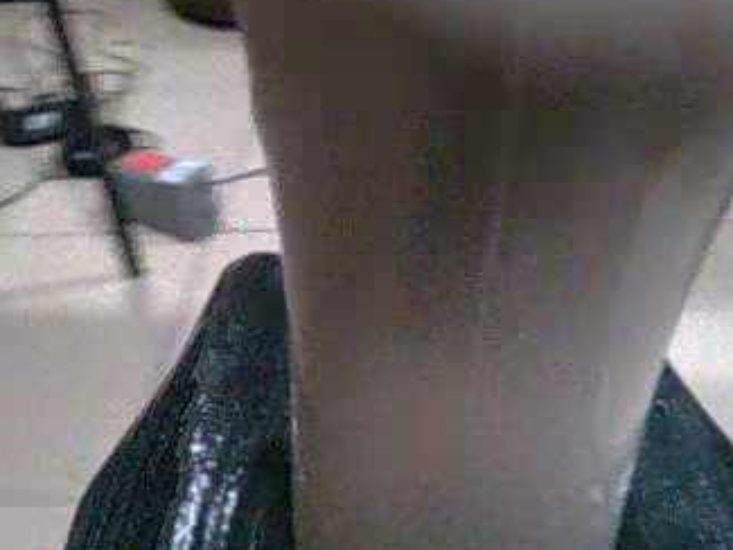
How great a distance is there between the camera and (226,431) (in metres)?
0.058

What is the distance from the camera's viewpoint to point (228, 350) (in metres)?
0.063

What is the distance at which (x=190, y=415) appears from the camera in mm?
60

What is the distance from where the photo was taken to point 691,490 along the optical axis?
0.191ft

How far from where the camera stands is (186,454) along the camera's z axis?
5.8cm

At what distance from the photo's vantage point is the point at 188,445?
58 millimetres

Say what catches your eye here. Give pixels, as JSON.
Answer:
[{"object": "power strip", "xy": [163, 190]}]

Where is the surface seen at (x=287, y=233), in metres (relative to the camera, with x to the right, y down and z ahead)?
(-0.005, -0.003, 0.056)

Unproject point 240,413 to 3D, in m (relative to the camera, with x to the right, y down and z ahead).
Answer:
(-0.008, 0.009, 0.059)

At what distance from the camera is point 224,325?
0.066m

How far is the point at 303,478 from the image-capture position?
0.196 ft
